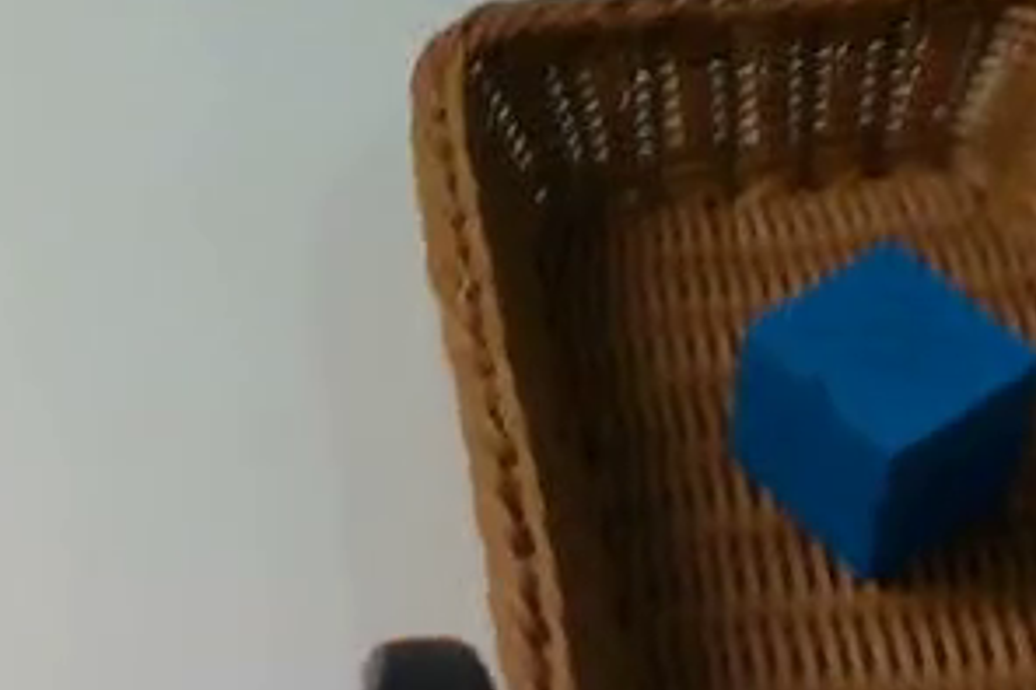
The breadth of the blue cube is about eight centimetres.
From the viewpoint of this photo, the blue cube is forty-nine centimetres away.
